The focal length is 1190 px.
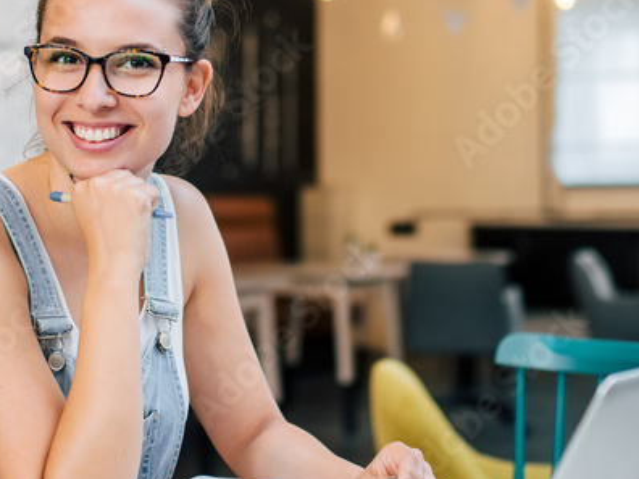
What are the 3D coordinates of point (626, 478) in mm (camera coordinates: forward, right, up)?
(1123, 285, -220)

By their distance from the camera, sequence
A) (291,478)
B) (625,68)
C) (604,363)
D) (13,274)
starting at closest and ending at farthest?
1. (13,274)
2. (291,478)
3. (604,363)
4. (625,68)

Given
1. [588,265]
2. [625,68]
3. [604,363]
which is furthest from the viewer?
[625,68]

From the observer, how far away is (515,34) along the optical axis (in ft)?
29.7

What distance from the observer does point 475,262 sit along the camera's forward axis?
20.1 ft

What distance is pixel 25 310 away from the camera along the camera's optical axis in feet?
4.89

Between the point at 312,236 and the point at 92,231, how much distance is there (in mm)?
7822

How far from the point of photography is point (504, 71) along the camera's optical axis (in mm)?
9087

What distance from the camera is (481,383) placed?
7.45 m

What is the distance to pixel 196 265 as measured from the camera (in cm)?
183

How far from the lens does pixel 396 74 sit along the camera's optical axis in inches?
371

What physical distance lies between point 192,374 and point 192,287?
0.14 metres

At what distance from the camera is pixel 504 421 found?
251 inches

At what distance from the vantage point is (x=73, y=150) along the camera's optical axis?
1613mm

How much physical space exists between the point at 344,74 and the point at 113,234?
27.1 ft

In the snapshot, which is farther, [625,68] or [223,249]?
[625,68]

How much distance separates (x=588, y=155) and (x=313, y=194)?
83.4 inches

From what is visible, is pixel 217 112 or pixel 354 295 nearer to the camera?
pixel 217 112

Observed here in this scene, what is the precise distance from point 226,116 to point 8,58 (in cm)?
435

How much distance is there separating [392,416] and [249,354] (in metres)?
0.75

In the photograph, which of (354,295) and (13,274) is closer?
(13,274)

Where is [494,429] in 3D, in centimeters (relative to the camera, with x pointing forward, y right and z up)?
(617, 89, -96)

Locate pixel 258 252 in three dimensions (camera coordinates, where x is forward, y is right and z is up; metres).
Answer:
(8.18, -0.41, -0.08)
